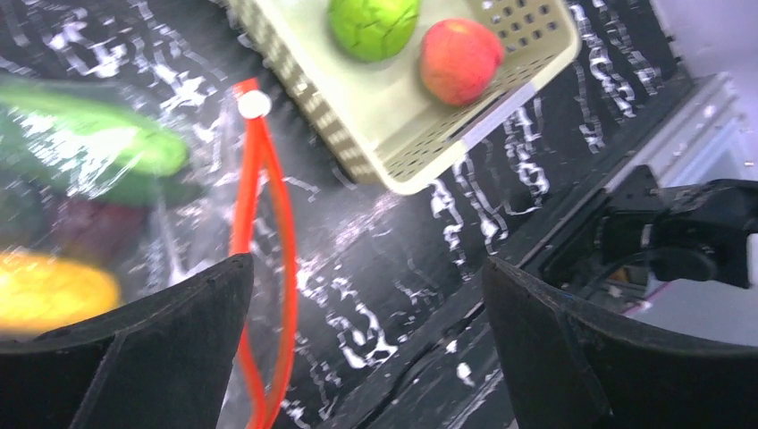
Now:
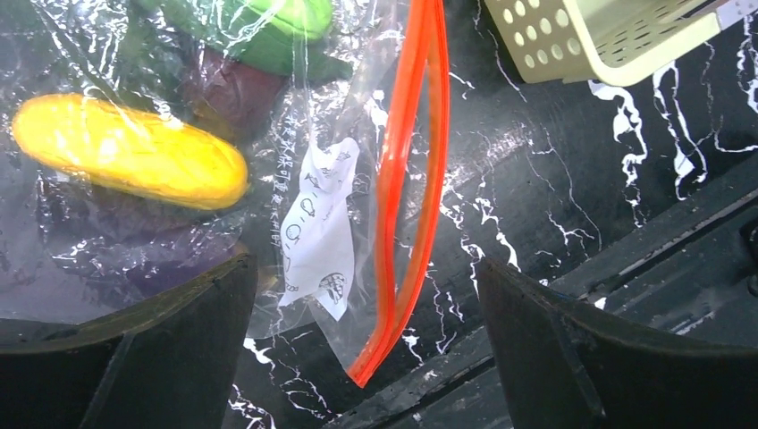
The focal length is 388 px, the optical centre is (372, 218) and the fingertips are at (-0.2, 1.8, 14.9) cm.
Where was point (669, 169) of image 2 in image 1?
[479, 233]
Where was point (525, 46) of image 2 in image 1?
[347, 161]
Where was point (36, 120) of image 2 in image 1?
out of view
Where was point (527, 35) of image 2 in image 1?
[345, 155]
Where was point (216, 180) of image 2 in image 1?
[88, 306]
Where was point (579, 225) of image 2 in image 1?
[423, 286]
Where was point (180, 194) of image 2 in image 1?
[52, 322]
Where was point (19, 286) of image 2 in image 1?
out of view
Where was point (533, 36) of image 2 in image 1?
[348, 156]
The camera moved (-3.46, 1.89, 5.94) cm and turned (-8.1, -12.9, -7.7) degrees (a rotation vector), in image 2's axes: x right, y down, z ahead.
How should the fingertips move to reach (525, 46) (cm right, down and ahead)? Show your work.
Same point in image 1: (347, 161)
Lens distortion: small
With the camera's turn undone = (347, 161) rotated by (8.1, 12.9, 7.7) degrees = (448, 105)
Disparity in x = 448 - 525 = -77 px
Pixels from centre = 448 - 372 = 76 px
Depth = (focal length · move right - pixels from centre · move ahead) / disparity = (388 · (-3.46) - 76 · 5.94) / (-77) = (-1342.48 - 451.44) / (-77) = -1793.92 / (-77) = 23.3 cm
Right of the camera ≈ 9.3 cm
Down from the camera ≈ -10.4 cm
From the fingertips = (right, down, depth) - fingertips = (9.3, -10.4, 23.3) - (-0.2, 1.8, 14.9) = (9.5, -12.2, 8.4) cm
Between the fingers? no
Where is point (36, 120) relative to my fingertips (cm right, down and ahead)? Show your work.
Same point in image 1: out of view, so can't triangulate
Depth by eye ≈ 17.9 cm
Right of the camera ≈ -15.8 cm
Down from the camera ≈ -4.6 cm
From the fingertips = (right, down, depth) - fingertips = (-15.8, -4.6, 17.9) - (-0.2, 1.8, 14.9) = (-15.6, -6.4, 3.0) cm
Between the fingers? no
